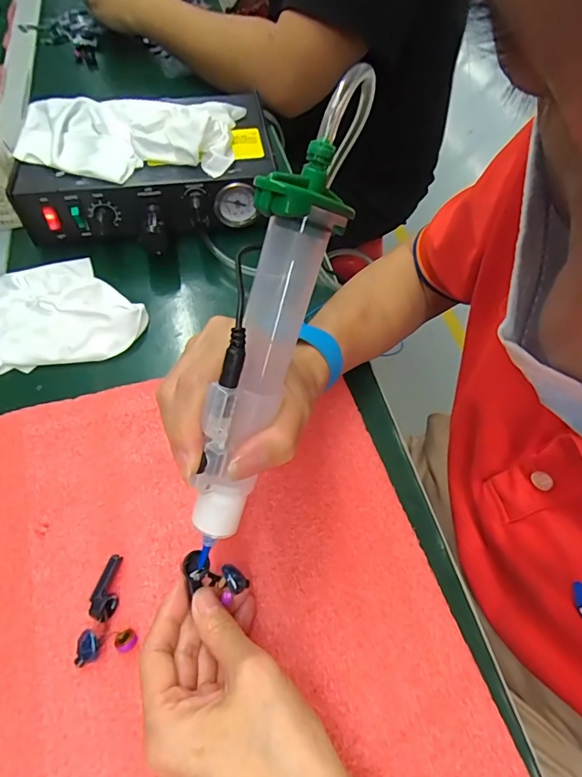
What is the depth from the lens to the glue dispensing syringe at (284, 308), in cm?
19.4
